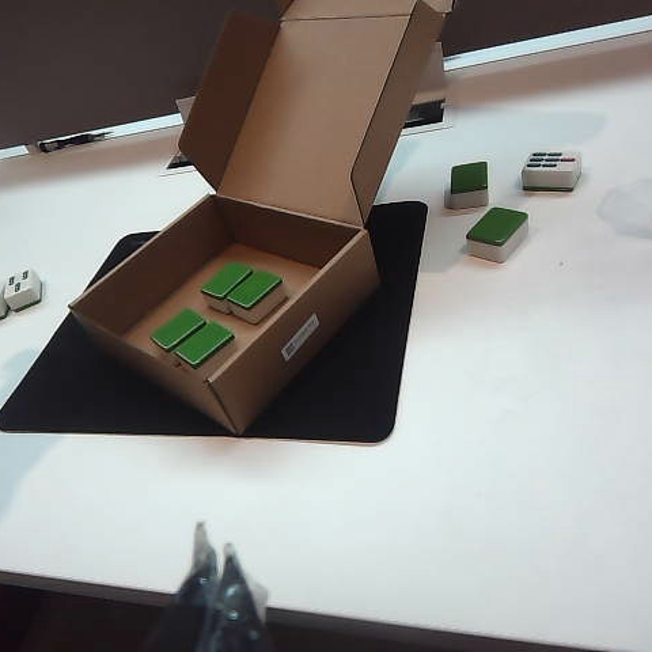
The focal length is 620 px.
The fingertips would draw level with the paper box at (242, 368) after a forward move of 12 in.
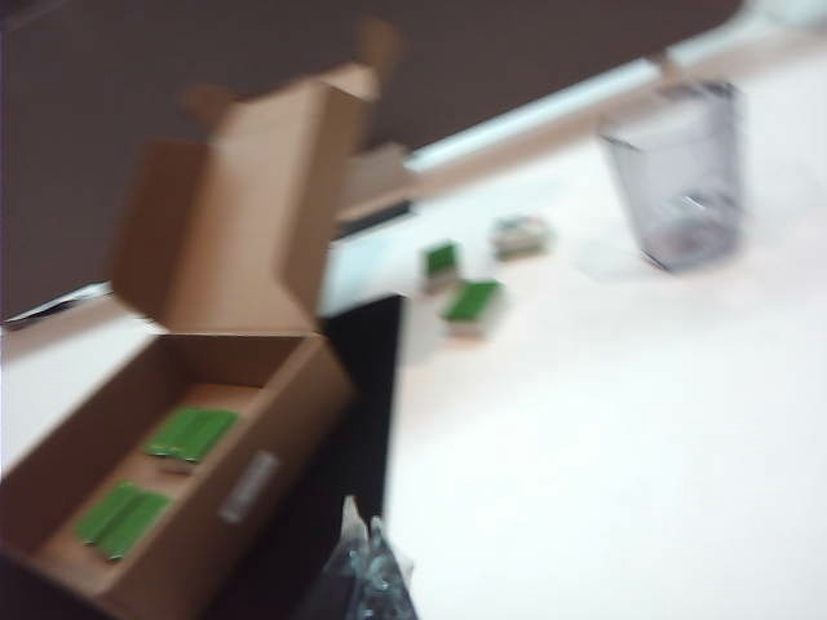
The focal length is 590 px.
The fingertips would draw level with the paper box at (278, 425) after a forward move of 8 in.
